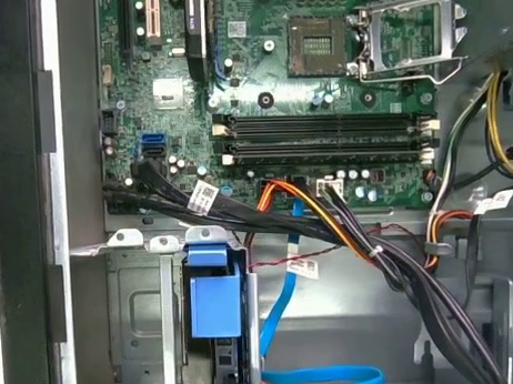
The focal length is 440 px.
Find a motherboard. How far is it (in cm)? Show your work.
Pixel: (232, 84)
Endpoints: (101, 97), (434, 97)
Apparent span = 434 − 101 = 333 px
Physical span ≈ 24.4 cm
Distance = focal length × physical span ÷ apparent span = 440 × 24.4 ÷ 333 = 32.2 cm
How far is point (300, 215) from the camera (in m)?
0.282
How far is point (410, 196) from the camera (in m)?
0.329
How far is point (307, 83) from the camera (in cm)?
32.2
